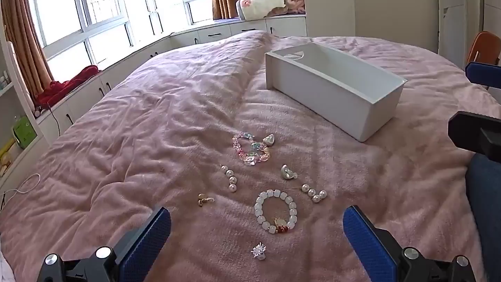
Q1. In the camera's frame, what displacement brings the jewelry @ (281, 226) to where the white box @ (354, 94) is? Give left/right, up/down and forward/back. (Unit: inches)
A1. 5.3 to the right, 7.7 up, 2.5 forward

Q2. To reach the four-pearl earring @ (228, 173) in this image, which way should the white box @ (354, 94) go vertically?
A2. down

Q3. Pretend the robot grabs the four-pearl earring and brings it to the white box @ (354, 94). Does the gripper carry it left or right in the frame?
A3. right

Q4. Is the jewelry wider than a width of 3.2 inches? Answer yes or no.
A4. No

